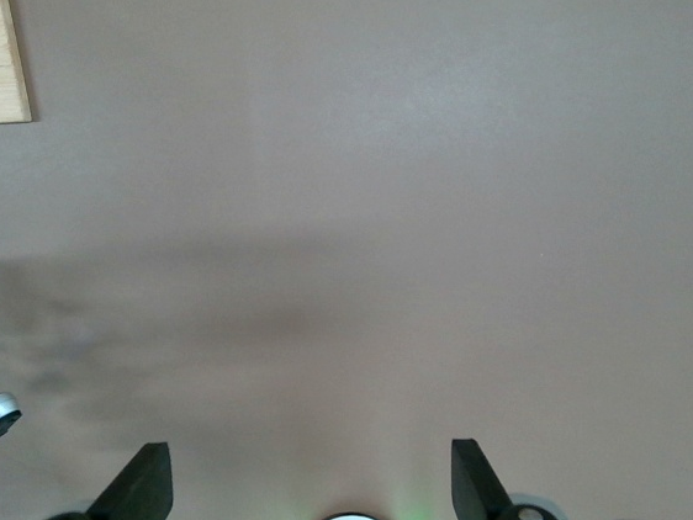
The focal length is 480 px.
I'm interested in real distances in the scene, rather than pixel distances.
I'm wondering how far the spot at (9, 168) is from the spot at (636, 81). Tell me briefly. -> Somewhere around 79.7 cm.
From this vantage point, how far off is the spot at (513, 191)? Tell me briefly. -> Depth: 61.5 cm.
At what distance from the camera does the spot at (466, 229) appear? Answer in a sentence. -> It's 62.6 cm away.
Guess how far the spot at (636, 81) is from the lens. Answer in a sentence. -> It's about 58.6 cm away.
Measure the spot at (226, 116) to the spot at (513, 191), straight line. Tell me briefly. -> 37.6 cm
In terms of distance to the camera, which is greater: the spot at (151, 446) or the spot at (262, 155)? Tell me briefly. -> The spot at (262, 155), I'd say.
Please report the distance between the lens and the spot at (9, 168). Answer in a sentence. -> I'd estimate 61.2 cm.
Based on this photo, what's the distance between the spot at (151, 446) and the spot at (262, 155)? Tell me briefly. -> Roughly 50.4 cm in a straight line.
